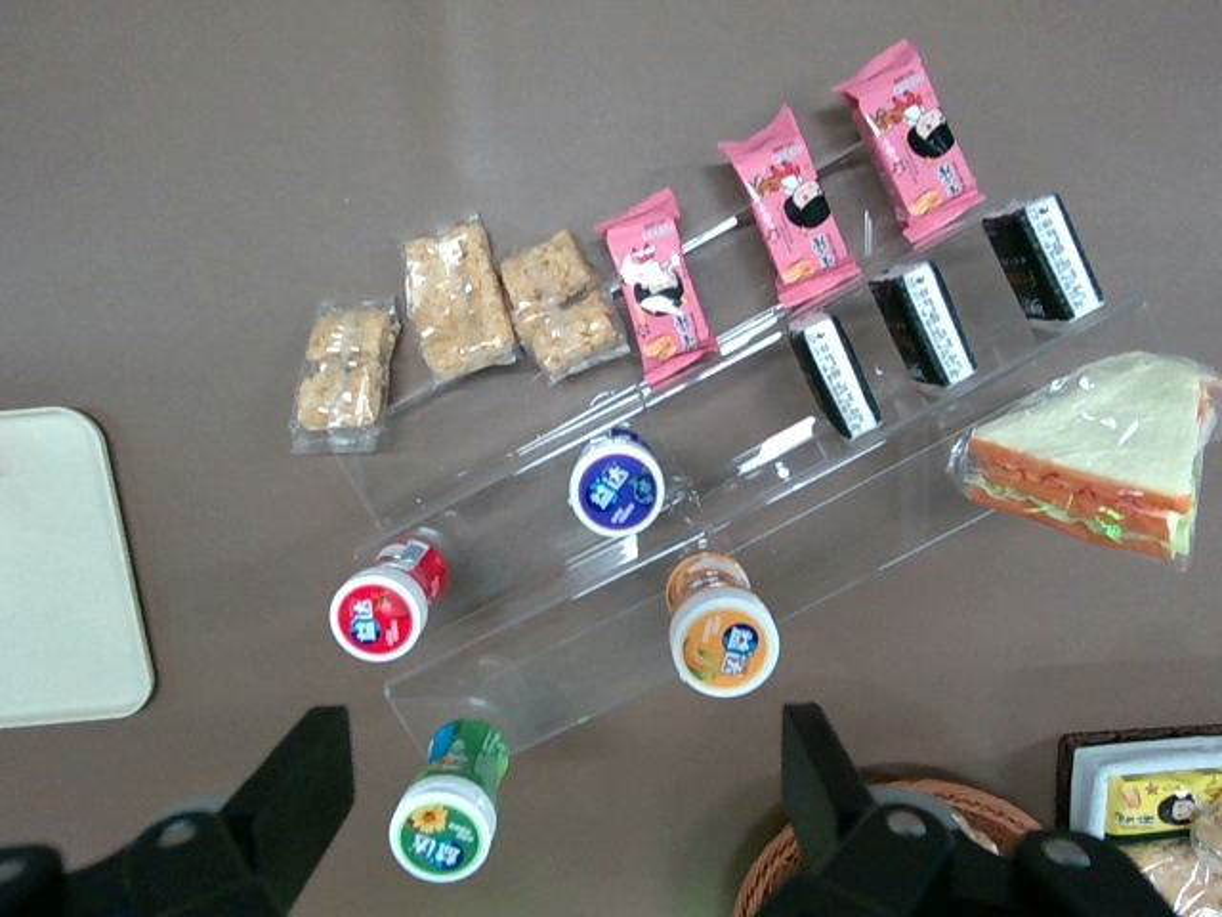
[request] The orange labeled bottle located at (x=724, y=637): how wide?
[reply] 2.0in
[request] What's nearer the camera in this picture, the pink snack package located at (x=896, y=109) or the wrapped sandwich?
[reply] the wrapped sandwich
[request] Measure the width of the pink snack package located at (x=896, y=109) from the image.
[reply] 2.0in
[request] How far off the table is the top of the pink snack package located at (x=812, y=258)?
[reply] 2.6in
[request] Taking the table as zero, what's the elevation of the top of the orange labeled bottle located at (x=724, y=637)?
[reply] 9.1in
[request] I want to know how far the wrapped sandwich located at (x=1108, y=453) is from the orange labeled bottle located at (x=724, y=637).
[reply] 8.4in
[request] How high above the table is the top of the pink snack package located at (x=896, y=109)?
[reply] 2.6in
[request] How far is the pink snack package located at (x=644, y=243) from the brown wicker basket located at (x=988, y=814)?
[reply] 20.4in
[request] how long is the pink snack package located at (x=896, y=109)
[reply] 4.7in
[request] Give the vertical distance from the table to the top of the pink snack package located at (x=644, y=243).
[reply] 2.7in
